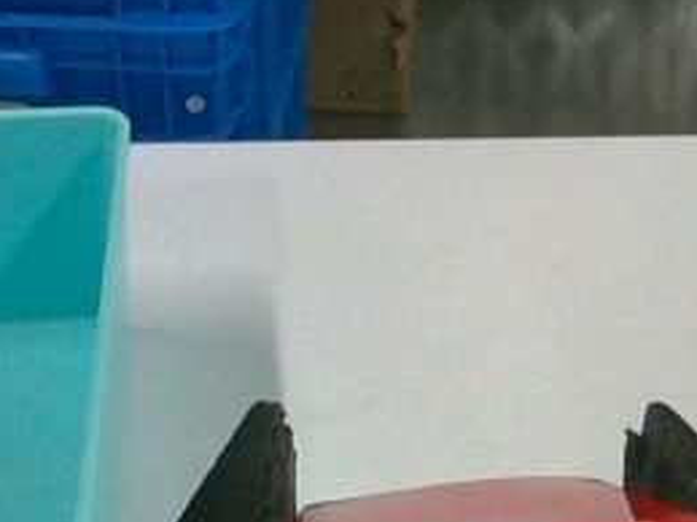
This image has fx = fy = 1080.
Given the surface at <95, 445> and the surface at <14, 6>, the farther one from the lens is the surface at <14, 6>.
Relative to the camera, the surface at <103, 55> sits at a depth of 59.9 cm.
A straight line from the surface at <33, 12> to the surface at <246, 281> would be 22.2 cm long.
Comparing the surface at <246, 281> and the surface at <33, 12>, the smaller distance from the camera belongs to the surface at <246, 281>.
In the real scene, the surface at <391, 44> and the surface at <14, 6> are separated by 51.8 cm, point to point.
The actual distance between the surface at <125, 143> and the surface at <95, 445> is close to 14.5 cm.
The depth of the surface at <125, 143> is 39.0 cm.
The depth of the surface at <391, 44> is 105.3 cm.
